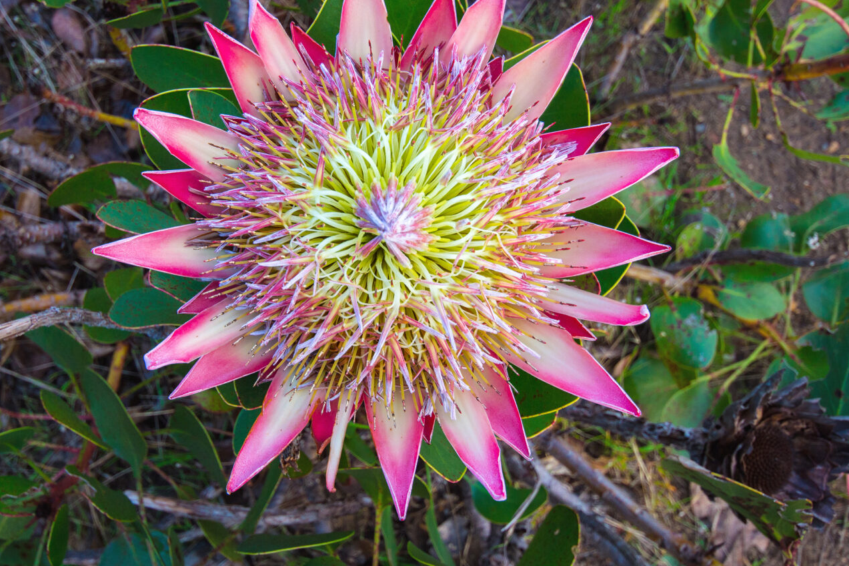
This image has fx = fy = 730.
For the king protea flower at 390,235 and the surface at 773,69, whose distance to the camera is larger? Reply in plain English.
Between the king protea flower at 390,235 and the surface at 773,69, the more distant from the lens is the surface at 773,69.
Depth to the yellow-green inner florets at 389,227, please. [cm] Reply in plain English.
The range from the camera to the yellow-green inner florets at 389,227 is 22.5 centimeters.
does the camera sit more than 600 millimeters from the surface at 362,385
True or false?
False
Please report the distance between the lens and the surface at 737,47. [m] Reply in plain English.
The camera sees the surface at 737,47 at a depth of 0.382 meters.
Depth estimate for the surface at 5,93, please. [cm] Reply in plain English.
The z-distance from the camera to the surface at 5,93 is 46.5 centimeters.
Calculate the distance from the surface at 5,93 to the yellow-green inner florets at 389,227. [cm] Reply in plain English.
Between the surface at 5,93 and the yellow-green inner florets at 389,227, the distance is 34.1 centimeters.
